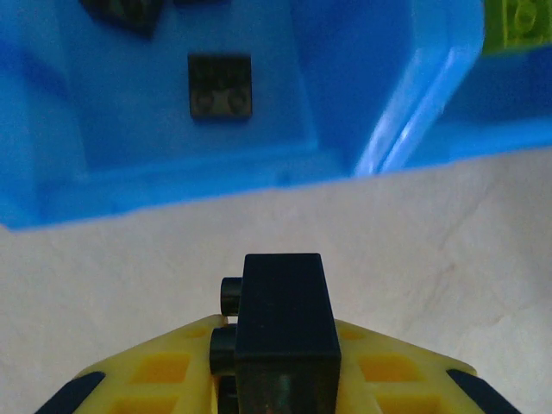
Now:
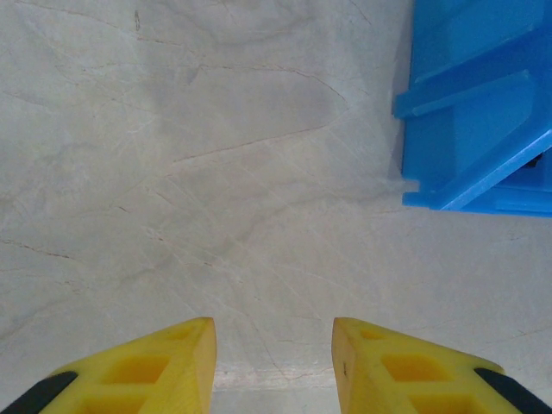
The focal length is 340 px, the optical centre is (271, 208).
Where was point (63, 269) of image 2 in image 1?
out of view
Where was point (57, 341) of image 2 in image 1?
out of view
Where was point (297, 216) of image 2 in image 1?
out of view
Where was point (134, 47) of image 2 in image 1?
out of view
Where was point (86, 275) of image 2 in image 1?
out of view
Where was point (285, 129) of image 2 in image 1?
out of view
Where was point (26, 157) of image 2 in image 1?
out of view
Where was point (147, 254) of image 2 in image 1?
out of view
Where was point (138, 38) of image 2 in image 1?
out of view
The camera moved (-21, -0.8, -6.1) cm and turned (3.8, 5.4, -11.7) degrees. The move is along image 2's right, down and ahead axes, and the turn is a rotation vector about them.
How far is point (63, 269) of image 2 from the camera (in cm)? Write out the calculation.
Same point in image 1: out of view, so can't triangulate
Depth by eye: about 19.0 cm
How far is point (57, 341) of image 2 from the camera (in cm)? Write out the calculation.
Same point in image 1: out of view, so can't triangulate
Depth by eye: about 19.1 cm
